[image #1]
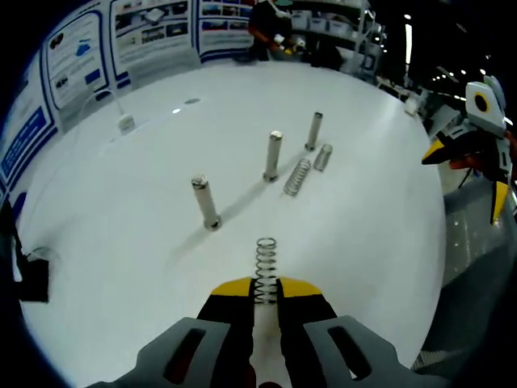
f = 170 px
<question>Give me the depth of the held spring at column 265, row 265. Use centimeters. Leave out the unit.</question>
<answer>13.3</answer>
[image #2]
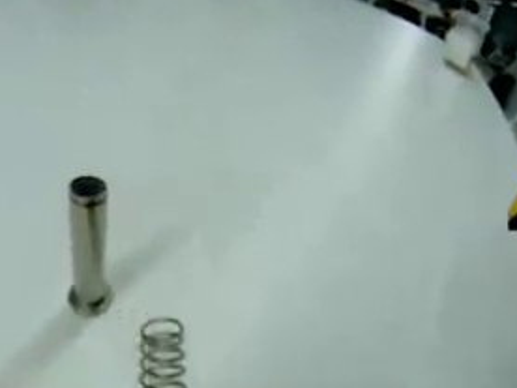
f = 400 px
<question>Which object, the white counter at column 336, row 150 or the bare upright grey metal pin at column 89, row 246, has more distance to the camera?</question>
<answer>white counter</answer>
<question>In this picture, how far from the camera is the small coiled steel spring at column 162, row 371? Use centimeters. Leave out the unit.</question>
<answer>12.6</answer>
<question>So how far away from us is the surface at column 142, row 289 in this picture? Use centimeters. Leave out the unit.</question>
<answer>15.2</answer>
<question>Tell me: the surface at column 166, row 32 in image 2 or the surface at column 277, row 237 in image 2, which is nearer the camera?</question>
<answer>surface at column 277, row 237 in image 2</answer>
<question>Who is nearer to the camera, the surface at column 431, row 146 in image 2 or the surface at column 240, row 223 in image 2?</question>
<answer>surface at column 240, row 223 in image 2</answer>
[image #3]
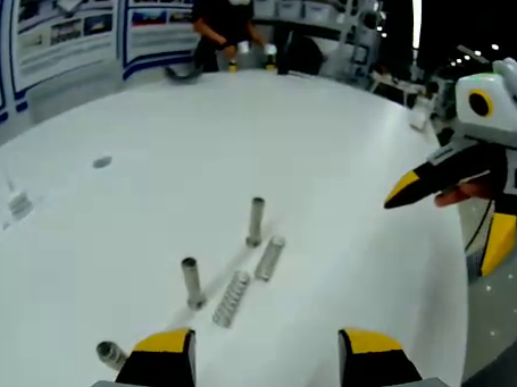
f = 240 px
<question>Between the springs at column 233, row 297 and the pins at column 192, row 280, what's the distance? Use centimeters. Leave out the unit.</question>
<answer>5.3</answer>
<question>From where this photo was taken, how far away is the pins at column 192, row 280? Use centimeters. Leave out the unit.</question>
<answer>16.2</answer>
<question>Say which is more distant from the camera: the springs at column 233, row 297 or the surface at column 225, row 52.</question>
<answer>surface at column 225, row 52</answer>
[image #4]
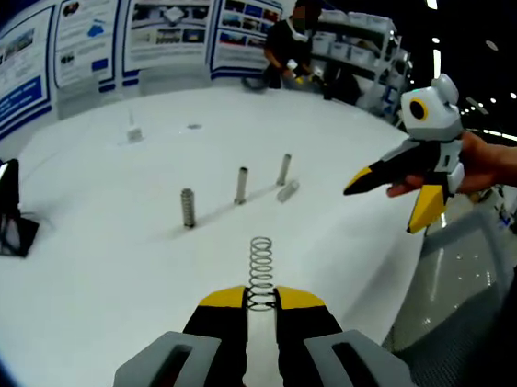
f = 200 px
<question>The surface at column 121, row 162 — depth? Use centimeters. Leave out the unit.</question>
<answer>32.5</answer>
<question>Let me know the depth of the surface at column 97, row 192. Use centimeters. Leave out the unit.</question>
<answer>25.0</answer>
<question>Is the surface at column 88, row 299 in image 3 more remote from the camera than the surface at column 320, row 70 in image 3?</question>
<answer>No</answer>
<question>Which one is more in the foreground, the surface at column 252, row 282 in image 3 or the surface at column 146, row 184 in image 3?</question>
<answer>surface at column 252, row 282 in image 3</answer>
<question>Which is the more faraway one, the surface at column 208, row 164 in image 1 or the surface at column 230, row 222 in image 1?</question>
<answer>surface at column 208, row 164 in image 1</answer>
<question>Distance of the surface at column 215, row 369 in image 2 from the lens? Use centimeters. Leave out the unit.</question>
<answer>13.4</answer>
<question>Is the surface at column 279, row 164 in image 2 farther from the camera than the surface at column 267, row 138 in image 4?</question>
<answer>No</answer>
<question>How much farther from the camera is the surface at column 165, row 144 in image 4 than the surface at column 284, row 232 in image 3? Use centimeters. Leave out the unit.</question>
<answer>12.5</answer>
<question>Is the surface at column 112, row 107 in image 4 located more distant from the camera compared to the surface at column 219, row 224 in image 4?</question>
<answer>Yes</answer>
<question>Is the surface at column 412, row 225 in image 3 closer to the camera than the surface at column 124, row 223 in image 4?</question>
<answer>No</answer>
